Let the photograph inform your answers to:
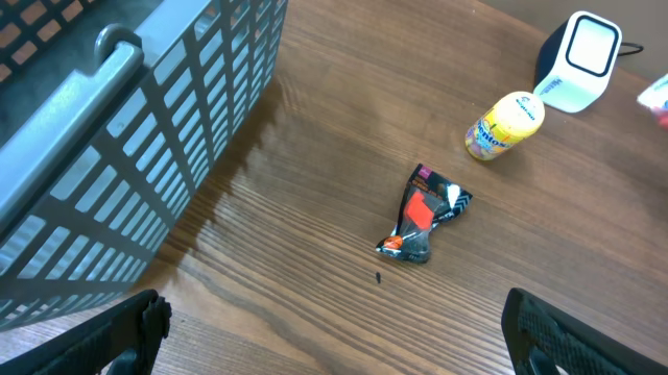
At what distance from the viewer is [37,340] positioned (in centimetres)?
31.8

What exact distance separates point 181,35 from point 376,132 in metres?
0.351

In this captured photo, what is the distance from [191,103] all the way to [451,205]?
1.045ft

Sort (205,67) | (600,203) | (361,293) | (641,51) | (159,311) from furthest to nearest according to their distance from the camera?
(641,51), (600,203), (361,293), (205,67), (159,311)

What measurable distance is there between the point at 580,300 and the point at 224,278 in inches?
17.68

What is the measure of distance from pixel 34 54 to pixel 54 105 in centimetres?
37.2

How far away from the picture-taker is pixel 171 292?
35.4 cm

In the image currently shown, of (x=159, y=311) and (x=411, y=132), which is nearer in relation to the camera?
(x=159, y=311)

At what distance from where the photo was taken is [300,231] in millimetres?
402

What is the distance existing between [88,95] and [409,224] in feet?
1.123

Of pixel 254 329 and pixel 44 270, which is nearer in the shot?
pixel 44 270

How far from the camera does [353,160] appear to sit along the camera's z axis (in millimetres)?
449

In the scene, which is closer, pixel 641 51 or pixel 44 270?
pixel 44 270

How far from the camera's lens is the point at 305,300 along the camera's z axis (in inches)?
14.81

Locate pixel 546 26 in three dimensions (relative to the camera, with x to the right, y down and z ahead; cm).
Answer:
(39.6, -30.2, 62.5)

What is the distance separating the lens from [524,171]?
49.6cm

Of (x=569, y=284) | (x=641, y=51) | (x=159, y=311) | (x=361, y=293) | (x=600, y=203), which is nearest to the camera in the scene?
(x=159, y=311)

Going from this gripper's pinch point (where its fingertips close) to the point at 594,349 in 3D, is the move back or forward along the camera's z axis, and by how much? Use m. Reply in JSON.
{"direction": "back", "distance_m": 0.032}

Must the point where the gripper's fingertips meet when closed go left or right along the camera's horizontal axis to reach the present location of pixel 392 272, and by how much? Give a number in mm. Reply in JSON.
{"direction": "right", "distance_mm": 71}

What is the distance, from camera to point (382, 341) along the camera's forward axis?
14.80 inches

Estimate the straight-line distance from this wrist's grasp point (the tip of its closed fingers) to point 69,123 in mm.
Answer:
105

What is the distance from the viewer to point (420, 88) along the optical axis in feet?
1.693

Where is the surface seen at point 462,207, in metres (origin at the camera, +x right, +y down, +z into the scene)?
(0.162, 0.025, 0.426)

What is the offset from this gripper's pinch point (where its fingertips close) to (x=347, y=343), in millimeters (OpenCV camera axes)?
(15, 136, 273)

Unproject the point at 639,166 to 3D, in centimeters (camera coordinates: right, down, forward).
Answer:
(49.3, -3.6, 54.1)

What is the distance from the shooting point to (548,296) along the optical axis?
0.431 meters

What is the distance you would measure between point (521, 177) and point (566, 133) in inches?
5.18
